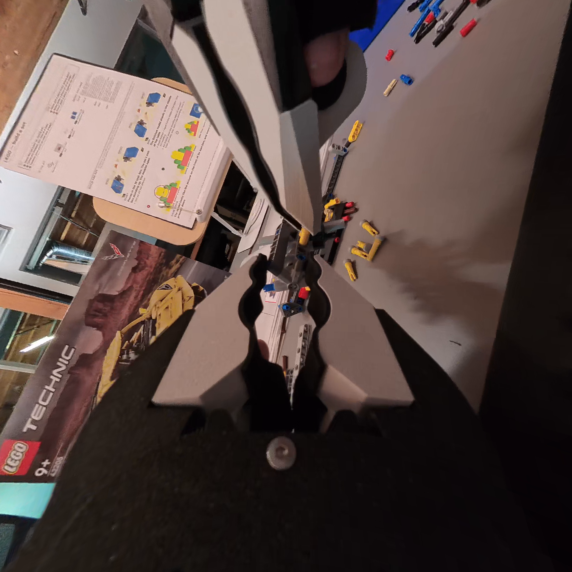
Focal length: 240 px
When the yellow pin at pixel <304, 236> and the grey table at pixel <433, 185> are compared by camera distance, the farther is the grey table.
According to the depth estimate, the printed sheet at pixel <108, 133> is 51.3 centimetres from the camera.
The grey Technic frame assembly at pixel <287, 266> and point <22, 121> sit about 76.5 centimetres from each other.
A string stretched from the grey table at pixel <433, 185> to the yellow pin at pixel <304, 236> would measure 10.9 centimetres.
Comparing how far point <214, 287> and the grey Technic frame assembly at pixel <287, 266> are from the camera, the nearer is the grey Technic frame assembly at pixel <287, 266>.
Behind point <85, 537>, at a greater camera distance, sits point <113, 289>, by 37.5 centimetres.
